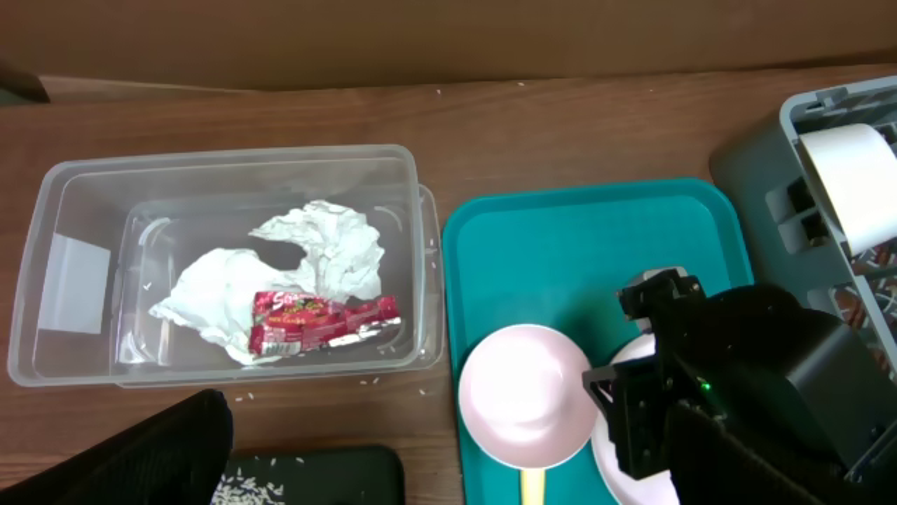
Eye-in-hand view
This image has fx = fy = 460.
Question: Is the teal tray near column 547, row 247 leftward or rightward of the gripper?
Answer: right

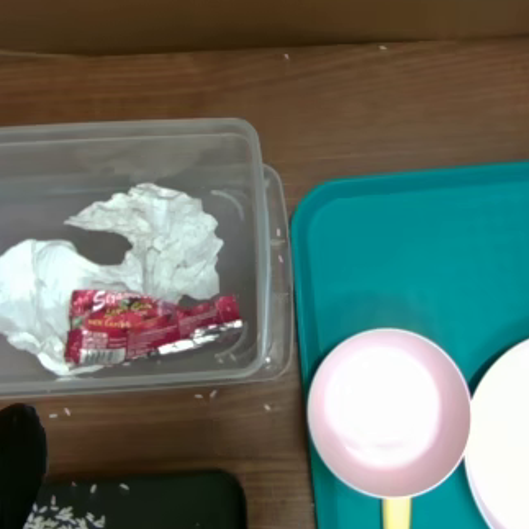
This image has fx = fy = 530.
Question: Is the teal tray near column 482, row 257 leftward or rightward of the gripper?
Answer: right

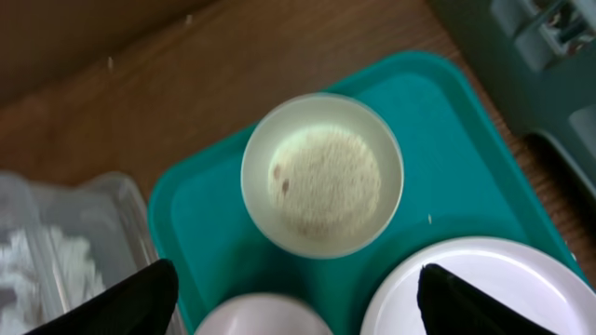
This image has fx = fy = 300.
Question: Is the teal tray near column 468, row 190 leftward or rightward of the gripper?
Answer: right

